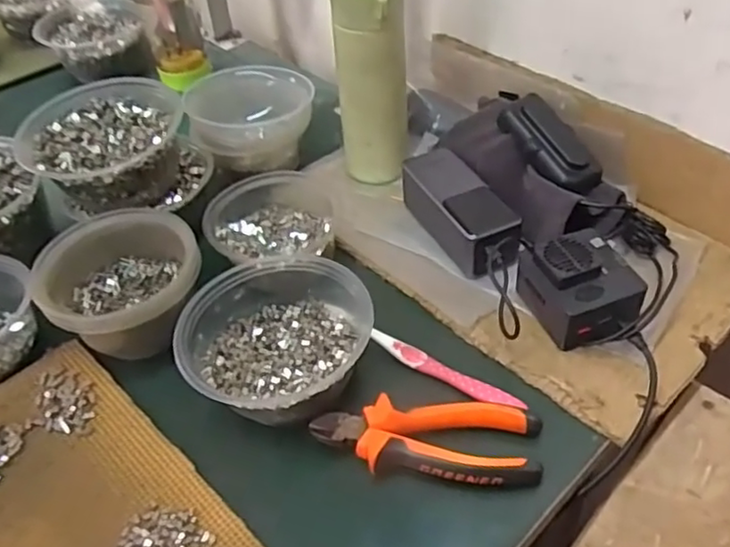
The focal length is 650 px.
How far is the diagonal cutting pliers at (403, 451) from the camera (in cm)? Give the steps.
Edge pixels: (323, 443), (538, 463)
True span parallel to the image plane ≈ 14.7 cm
Apparent span = √((538 − 323)² + (463 − 443)²) = 216 px
Distance = focal length × true span / apparent span = 650 × 14.7 / 216 = 44.2 cm
